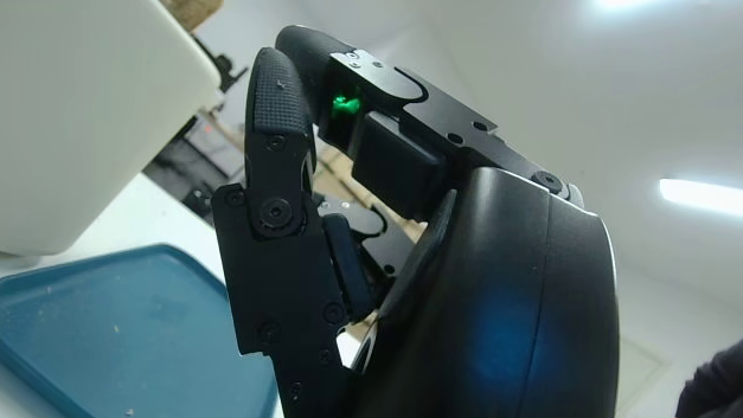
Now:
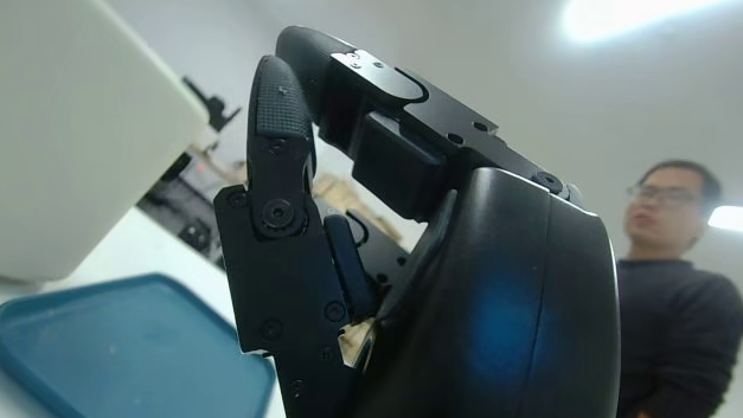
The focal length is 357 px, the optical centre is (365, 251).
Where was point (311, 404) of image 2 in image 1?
on the gripper
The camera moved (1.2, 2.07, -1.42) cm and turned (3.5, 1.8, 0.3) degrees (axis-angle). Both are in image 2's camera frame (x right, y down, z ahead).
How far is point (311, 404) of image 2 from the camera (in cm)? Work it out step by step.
Match in image 1: it moves with the camera, so can't triangulate
Depth by eye ≈ 7.3 cm
